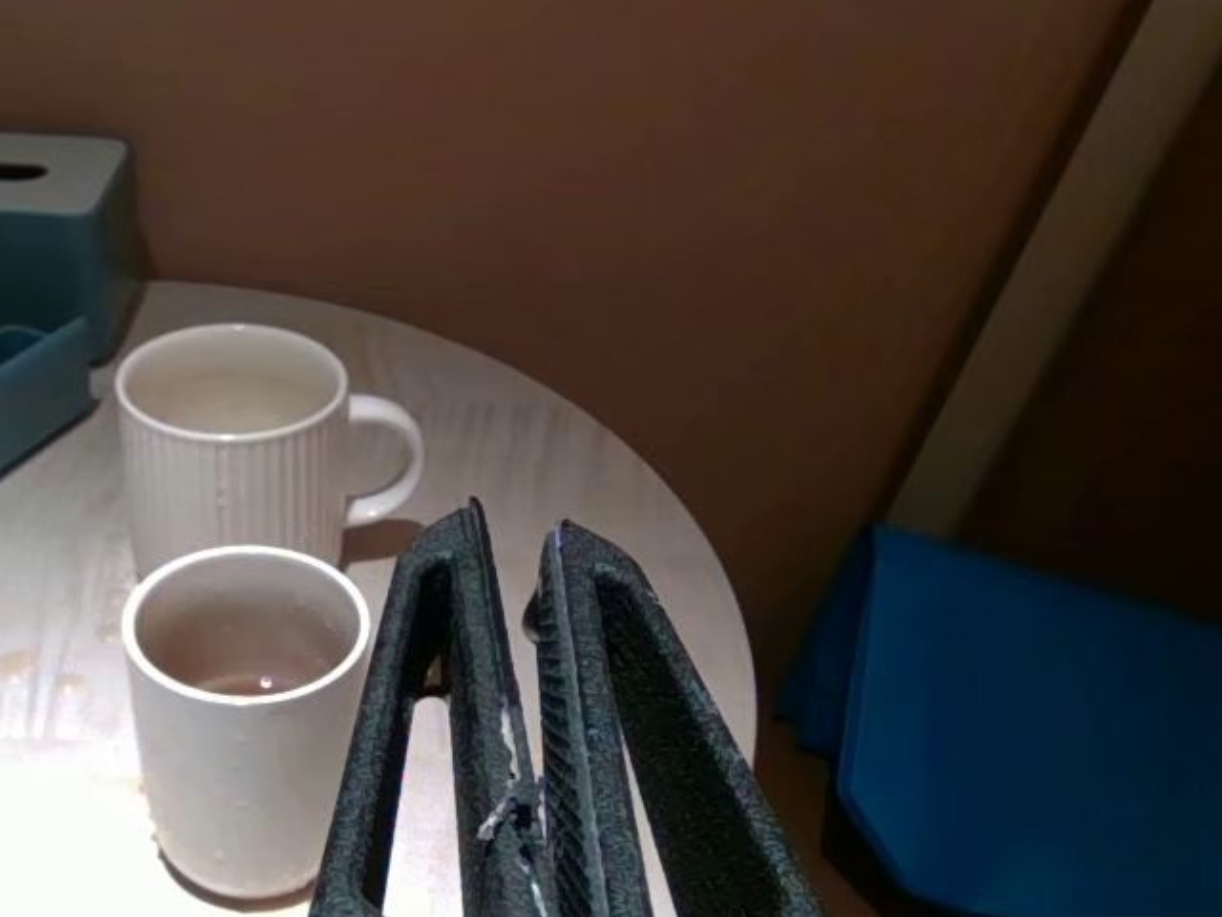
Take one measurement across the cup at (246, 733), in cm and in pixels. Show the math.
Actual span ~ 11.2 cm
Edges: (246, 547), (246, 896)
Span in the image = 896 - 547 = 349 px
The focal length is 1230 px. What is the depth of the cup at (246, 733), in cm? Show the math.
Depth = focal length * actual span / span in the image = 1230 * 11.2 / 349 = 39.5 cm
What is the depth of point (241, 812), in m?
0.37
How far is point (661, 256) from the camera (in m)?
0.79
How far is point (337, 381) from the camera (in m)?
0.50
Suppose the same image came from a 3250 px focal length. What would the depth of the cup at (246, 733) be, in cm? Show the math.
Depth = focal length * actual span / span in the image = 3250 * 11.2 / 349 = 104.3 cm
